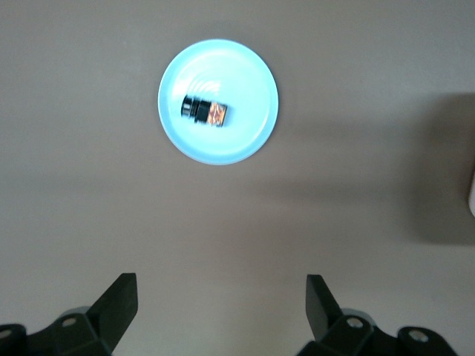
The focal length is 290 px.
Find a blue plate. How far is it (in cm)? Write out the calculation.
Location: (253, 125)
Opposite edges: (218, 39), (218, 165)
Apparent size = 165 - 39 = 126 px
Real size ≈ 18.8 cm
Depth = focal length × real size / apparent size = 290 × 18.8 / 126 = 43.3 cm
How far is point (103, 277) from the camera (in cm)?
54.7
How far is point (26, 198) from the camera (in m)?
0.51
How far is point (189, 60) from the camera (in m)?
0.43
